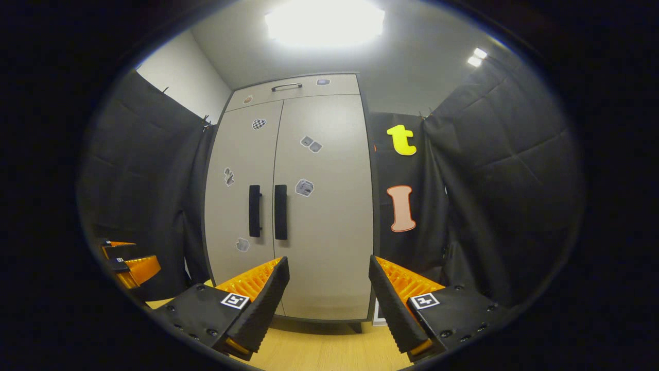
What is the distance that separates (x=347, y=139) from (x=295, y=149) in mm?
146

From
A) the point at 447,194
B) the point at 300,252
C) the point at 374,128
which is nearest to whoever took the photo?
the point at 300,252

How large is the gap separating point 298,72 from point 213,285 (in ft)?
7.372

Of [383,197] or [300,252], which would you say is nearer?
[300,252]

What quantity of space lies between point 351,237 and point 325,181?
0.558ft

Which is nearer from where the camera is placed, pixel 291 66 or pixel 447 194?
pixel 447 194

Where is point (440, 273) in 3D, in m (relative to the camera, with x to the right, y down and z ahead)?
(0.704, 0.615, 0.754)

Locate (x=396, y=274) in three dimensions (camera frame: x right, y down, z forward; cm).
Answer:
(5.2, 7.7, 10.8)

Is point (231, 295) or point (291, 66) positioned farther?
point (291, 66)

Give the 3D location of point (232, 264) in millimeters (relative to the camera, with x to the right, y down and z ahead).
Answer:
(-308, 264, 399)

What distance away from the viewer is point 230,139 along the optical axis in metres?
0.469

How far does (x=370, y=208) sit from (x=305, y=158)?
226 mm

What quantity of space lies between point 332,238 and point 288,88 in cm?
60.5

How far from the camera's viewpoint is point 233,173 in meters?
0.441

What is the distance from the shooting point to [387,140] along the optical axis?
106.5 cm

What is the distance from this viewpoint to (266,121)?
0.473 meters

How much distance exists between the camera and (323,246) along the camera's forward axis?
1.270 ft

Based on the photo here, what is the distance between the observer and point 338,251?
1.252 feet

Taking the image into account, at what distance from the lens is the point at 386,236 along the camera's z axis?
3.026 feet

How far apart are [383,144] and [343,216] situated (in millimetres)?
853

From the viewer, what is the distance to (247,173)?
43.8 centimetres

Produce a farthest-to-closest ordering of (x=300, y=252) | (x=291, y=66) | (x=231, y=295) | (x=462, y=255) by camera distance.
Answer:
(x=291, y=66) → (x=462, y=255) → (x=300, y=252) → (x=231, y=295)

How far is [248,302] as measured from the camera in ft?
0.206
